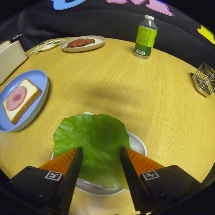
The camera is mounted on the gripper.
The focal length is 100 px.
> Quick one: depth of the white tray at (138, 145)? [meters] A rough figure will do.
0.16 meters.
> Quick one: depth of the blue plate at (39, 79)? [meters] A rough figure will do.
0.24 meters.
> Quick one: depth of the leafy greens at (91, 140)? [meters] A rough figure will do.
0.15 meters.
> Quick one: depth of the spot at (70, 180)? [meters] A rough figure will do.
0.07 meters.
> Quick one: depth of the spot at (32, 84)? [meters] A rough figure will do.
0.20 meters.
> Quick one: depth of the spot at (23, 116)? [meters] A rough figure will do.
0.18 meters.
